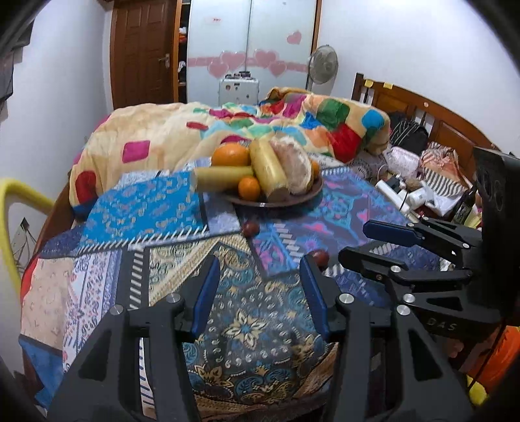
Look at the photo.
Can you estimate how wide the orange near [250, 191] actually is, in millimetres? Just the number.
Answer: 29
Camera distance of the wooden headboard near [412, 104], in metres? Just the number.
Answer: 0.951
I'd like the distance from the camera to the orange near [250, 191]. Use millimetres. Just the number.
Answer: 256
